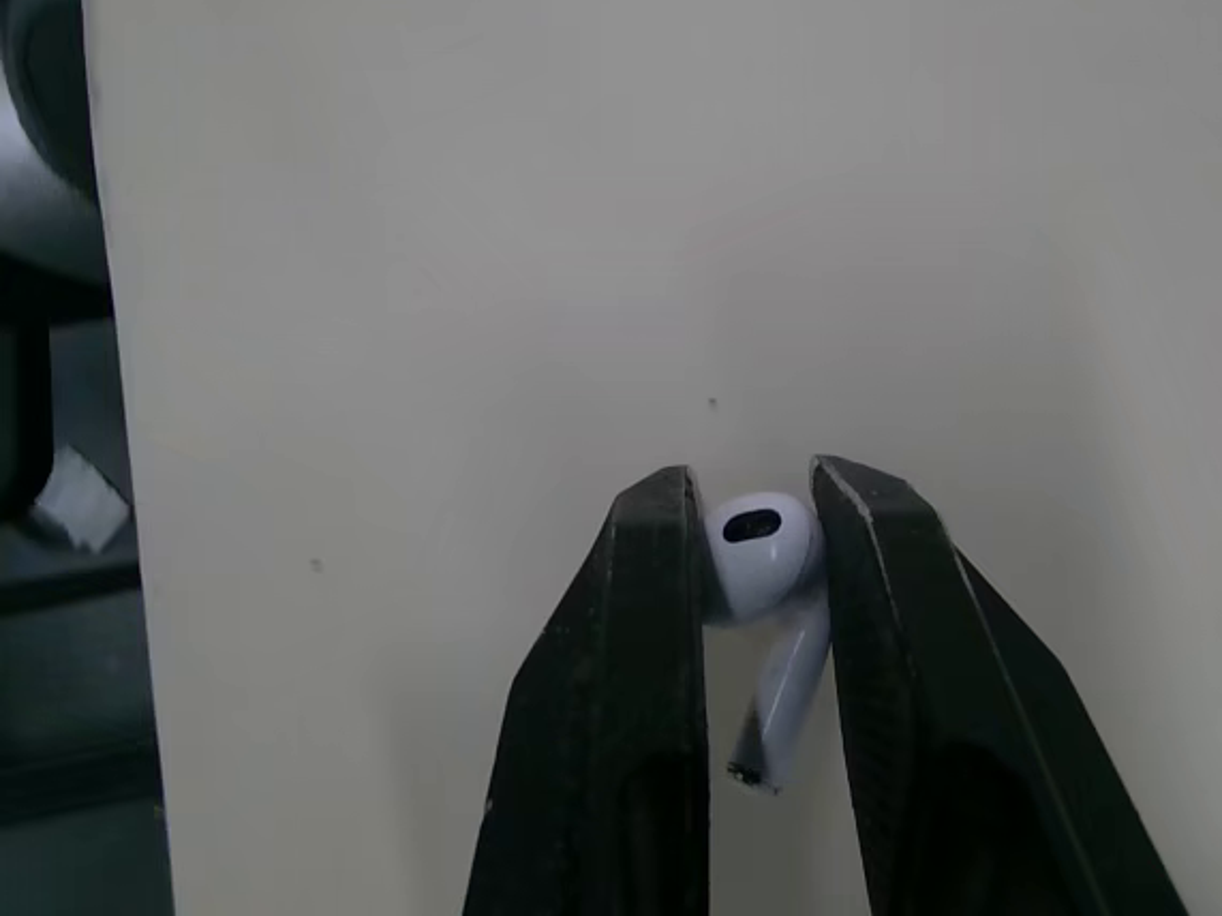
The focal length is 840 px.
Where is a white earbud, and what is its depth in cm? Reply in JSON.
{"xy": [762, 536], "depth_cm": 9.2}
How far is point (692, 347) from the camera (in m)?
0.116
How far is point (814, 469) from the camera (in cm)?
9.8
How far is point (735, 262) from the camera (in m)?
0.117
